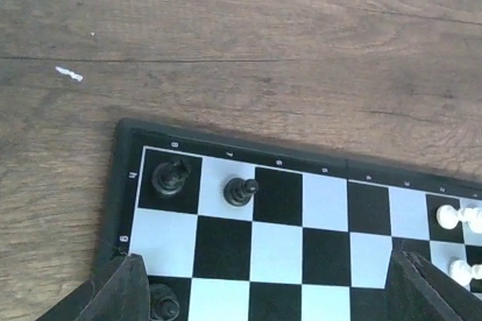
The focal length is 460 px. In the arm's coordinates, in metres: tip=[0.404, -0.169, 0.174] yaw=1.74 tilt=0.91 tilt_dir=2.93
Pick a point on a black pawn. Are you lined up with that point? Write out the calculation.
Black pawn: at (239, 190)
Spot straight below the gripper: (131, 295)
Error right in the picture ≈ 0.045 m
Error up in the picture ≈ 0.052 m
Picture right, in the arm's axes = (cos(yaw), sin(yaw)) = (cos(1.74), sin(1.74)) = (-0.168, 0.986)
Picture up, in the arm's axes = (-sin(yaw), cos(yaw)) = (-0.986, -0.168)
Move = error right × picture right + error up × picture up = 0.045 × (-0.168, 0.986) + 0.052 × (-0.986, -0.168) = (-0.059, 0.036) m
Goal = tip + move = (0.404, -0.169) + (-0.059, 0.036) = (0.345, -0.133) m
Distance to move = √((-0.059)² + 0.036²) = 0.069 m
Lined up (within 0.02 m)? 0.069 ≥ 0.02, so no
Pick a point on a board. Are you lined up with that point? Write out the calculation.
Board: at (275, 277)
Spot straight below the gripper: (131, 295)
Error right in the picture ≈ 0.073 m
Error up in the picture ≈ 0.010 m
Picture right, in the arm's axes = (cos(yaw), sin(yaw)) = (cos(1.74), sin(1.74)) = (-0.168, 0.986)
Picture up, in the arm's axes = (-sin(yaw), cos(yaw)) = (-0.986, -0.168)
Move = error right × picture right + error up × picture up = 0.073 × (-0.168, 0.986) + 0.010 × (-0.986, -0.168) = (-0.022, 0.070) m
Goal = tip + move = (0.404, -0.169) + (-0.022, 0.070) = (0.382, -0.099) m
Distance to move = √((-0.022)² + 0.070²) = 0.073 m
Lined up (within 0.02 m)? 0.073 ≥ 0.02, so no
